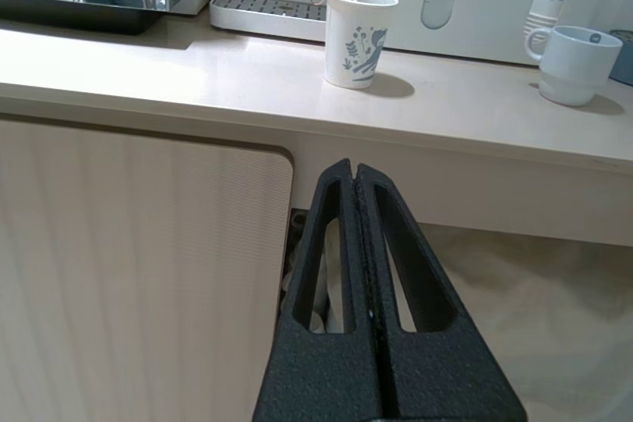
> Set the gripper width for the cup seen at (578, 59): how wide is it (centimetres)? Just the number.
9.2
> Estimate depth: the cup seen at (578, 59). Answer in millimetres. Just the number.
551
